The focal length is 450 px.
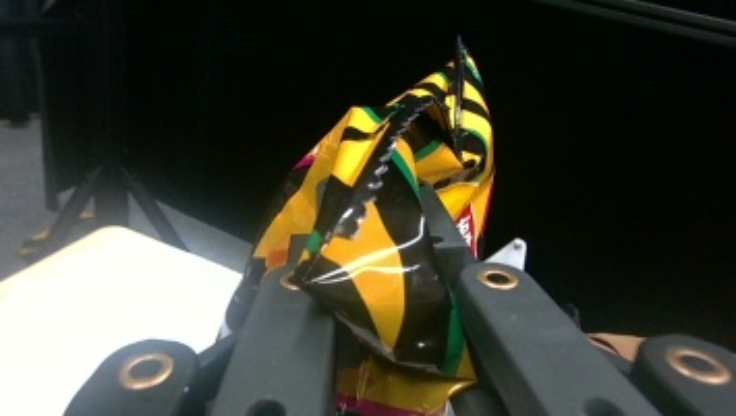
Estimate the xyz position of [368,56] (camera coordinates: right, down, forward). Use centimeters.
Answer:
(-0.2, -34.3, 103.5)

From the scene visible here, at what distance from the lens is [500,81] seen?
3.150 feet

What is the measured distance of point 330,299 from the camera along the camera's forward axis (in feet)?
0.227

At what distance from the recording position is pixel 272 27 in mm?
1094

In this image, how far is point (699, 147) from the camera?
0.886m

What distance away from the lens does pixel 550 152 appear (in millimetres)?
972

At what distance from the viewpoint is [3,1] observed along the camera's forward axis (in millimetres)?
1870

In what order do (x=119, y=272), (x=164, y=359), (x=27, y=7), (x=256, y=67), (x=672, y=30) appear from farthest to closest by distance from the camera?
(x=27, y=7), (x=256, y=67), (x=672, y=30), (x=119, y=272), (x=164, y=359)

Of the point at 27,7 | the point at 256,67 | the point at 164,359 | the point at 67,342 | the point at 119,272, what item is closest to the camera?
the point at 164,359

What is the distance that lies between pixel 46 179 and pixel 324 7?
0.979 m

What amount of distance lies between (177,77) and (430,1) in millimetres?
725

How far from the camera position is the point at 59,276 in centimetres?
44.9

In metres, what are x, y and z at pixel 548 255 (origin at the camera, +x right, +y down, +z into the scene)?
(0.406, 0.109, 1.041)

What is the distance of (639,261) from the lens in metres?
0.980

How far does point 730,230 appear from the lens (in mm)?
912

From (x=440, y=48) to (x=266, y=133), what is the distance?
1.638ft

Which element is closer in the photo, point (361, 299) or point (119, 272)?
point (361, 299)

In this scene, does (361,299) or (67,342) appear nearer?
(361,299)

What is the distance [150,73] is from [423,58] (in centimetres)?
79.6

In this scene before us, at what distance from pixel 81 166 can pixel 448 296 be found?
1.546 meters

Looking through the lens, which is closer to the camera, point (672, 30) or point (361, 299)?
point (361, 299)

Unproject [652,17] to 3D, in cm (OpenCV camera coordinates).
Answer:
(50.9, -34.2, 84.9)

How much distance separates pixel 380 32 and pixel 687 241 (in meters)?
0.769
